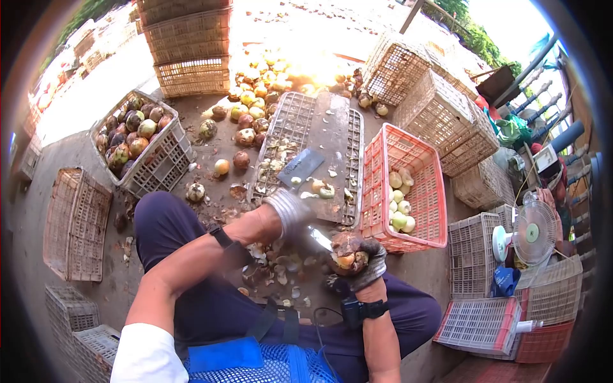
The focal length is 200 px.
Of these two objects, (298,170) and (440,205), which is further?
(440,205)

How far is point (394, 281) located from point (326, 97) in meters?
0.69

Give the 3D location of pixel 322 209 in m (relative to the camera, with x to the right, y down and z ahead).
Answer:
(0.048, 0.021, 0.548)

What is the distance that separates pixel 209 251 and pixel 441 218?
85.2 cm

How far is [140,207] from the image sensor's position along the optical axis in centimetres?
26.8

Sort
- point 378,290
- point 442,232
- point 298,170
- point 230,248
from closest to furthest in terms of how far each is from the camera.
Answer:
point 230,248 → point 378,290 → point 298,170 → point 442,232

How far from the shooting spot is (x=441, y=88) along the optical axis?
68.1 cm

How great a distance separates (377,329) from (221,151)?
88.0 centimetres

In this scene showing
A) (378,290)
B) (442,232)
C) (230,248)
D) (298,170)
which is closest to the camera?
(230,248)

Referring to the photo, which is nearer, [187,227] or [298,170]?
[187,227]

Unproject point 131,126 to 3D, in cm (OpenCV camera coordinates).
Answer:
(-64.4, -27.9, 47.1)

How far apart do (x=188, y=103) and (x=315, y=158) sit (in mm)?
878

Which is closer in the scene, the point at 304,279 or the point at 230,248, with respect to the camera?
the point at 230,248

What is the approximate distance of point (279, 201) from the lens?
36.4 cm

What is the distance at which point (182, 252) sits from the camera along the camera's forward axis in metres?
0.27

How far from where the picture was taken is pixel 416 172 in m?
0.92

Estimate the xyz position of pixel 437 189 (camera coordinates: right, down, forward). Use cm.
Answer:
(60.9, -5.8, 75.6)

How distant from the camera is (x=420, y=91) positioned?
2.651ft

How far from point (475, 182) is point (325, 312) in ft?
3.98

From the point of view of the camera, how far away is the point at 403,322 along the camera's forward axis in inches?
12.93

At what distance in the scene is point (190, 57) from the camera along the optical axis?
2.149ft

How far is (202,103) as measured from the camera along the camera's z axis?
904 millimetres

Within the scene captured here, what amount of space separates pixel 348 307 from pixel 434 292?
0.88m
